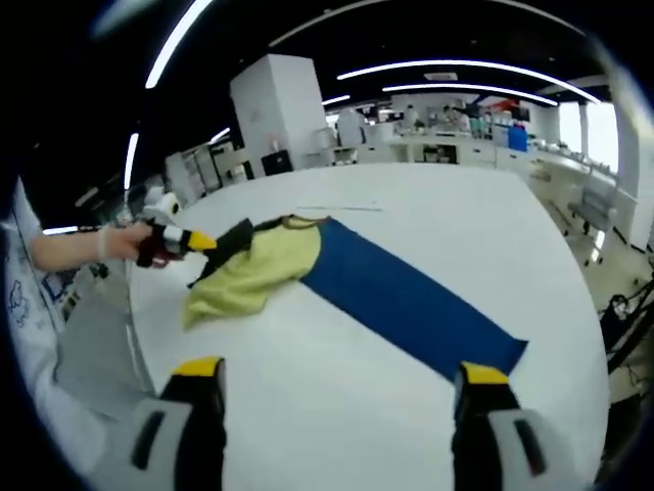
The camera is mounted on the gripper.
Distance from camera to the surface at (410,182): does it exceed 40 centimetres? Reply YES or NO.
YES

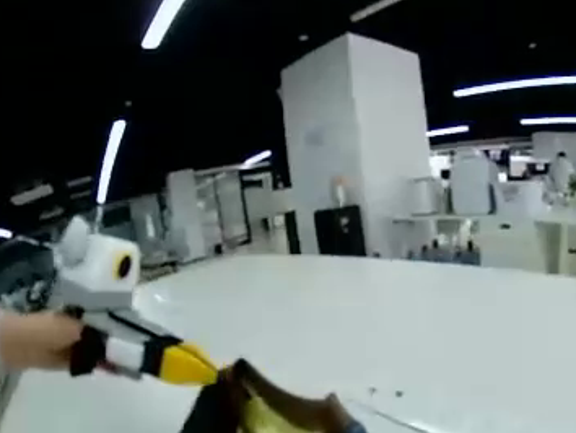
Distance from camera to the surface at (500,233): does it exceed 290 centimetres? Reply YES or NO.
NO

